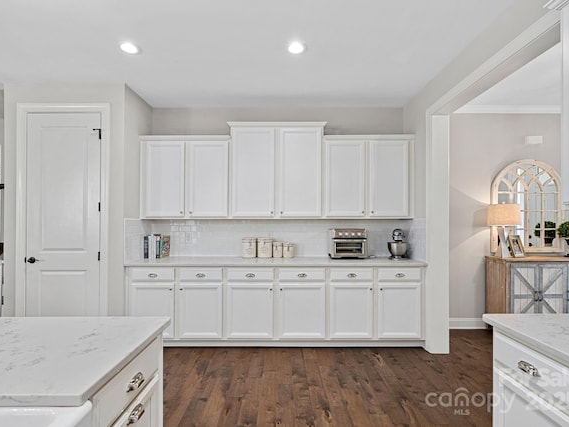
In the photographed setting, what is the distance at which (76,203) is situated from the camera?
155 inches

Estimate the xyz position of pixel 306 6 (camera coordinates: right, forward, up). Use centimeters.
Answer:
(14, 259, 133)

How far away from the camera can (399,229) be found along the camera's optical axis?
4.66 m

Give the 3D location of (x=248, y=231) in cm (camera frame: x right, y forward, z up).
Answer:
(-43, 483, -22)

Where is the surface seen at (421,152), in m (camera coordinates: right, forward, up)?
(1.45, 4.27, 0.64)

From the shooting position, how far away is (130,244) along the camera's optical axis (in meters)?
4.15

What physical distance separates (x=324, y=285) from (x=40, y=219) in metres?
2.89

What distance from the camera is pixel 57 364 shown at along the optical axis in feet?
3.99

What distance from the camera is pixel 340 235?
4504 mm

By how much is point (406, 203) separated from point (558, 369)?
3.19 m

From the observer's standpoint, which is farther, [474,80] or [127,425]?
[474,80]

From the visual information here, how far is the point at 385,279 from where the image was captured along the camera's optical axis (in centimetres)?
417

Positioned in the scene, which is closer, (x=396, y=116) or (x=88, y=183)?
(x=88, y=183)

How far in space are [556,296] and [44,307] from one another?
214 inches

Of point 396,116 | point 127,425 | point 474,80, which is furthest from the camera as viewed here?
point 396,116

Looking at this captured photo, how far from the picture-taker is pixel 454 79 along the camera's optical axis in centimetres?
341

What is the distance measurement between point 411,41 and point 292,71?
1083 millimetres

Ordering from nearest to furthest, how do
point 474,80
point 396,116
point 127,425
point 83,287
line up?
point 127,425 → point 474,80 → point 83,287 → point 396,116

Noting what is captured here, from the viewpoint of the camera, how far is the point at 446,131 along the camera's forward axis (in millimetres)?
4000

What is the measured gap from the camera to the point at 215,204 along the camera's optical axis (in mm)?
4484

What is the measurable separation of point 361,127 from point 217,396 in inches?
132

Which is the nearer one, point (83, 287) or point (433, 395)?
point (433, 395)

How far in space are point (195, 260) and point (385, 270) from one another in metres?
2.02
